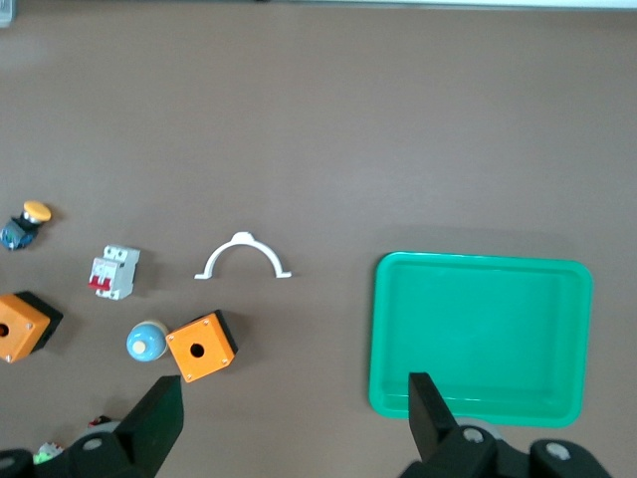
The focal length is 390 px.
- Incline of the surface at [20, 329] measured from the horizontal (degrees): 2
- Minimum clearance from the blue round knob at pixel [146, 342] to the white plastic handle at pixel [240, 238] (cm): 9.6
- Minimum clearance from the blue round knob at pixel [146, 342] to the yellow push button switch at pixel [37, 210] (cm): 22.1
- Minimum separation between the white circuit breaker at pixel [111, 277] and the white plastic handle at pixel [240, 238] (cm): 9.5
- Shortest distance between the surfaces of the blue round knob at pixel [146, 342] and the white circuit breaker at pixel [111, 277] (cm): 4.9
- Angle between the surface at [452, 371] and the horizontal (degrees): 0
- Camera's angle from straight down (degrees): 3
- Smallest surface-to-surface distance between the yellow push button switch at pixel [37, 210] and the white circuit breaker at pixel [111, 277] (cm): 11.5
